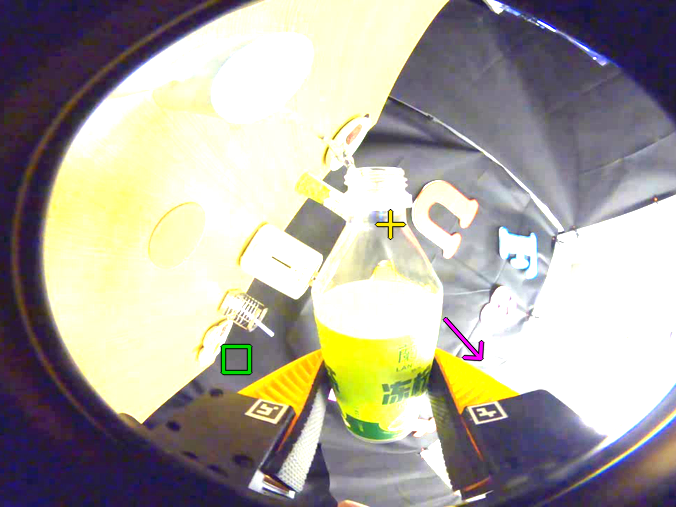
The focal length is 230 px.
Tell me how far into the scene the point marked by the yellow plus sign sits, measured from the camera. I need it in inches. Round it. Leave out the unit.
4
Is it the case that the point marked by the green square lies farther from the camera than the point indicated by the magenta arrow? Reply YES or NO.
NO.
